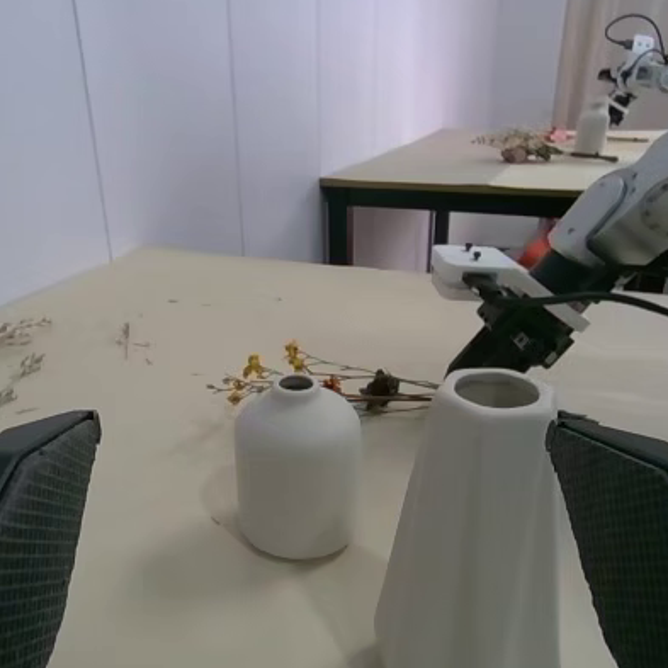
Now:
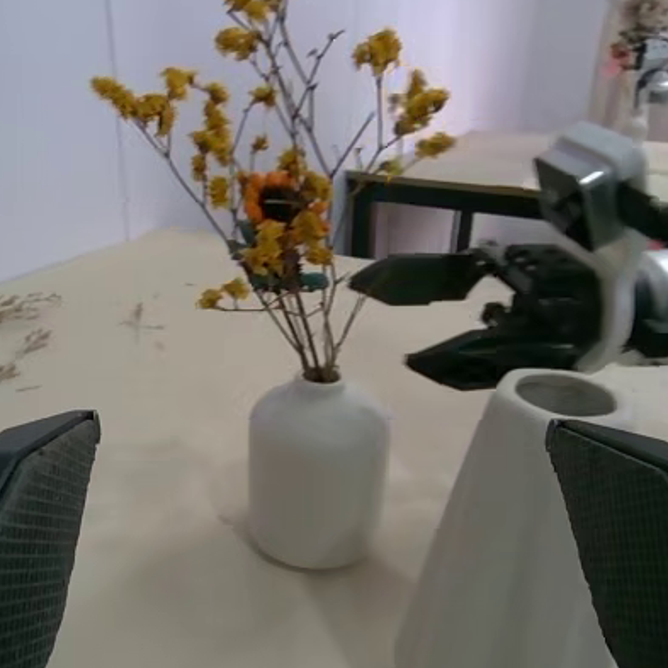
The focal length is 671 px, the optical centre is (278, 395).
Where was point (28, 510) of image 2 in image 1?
on the gripper
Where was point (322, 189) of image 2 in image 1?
moved
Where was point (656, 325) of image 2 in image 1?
moved
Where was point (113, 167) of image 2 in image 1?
[93, 193]
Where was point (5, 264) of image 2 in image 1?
out of view
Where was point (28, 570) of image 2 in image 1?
on the gripper
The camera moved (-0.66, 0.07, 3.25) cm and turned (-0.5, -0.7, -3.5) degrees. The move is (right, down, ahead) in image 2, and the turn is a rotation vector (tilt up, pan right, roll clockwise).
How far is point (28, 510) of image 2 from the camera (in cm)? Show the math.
Same point in image 1: it moves with the camera, so can't triangulate
Depth by eye ~ 7.5 cm
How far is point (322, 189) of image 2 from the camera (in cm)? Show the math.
Same point in image 1: it moved, so can't triangulate
Depth by eye ~ 26.0 cm
